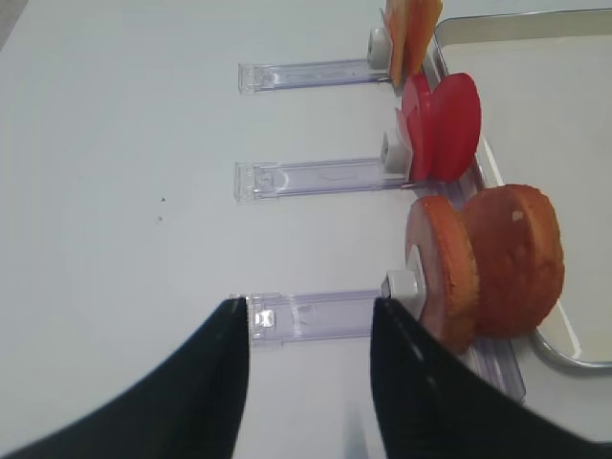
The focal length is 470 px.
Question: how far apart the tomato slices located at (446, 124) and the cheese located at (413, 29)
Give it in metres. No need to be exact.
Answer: 0.13 metres

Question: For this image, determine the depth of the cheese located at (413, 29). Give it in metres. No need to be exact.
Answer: 0.42 metres

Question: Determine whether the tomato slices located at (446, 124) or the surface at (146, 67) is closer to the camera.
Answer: the tomato slices located at (446, 124)

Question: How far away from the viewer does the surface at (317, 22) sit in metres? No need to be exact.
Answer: 0.54 metres

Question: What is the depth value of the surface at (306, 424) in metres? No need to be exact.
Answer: 0.29 metres

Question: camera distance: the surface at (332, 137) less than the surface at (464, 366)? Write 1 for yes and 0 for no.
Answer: 0

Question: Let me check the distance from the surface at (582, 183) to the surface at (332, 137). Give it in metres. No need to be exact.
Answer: 0.21 metres

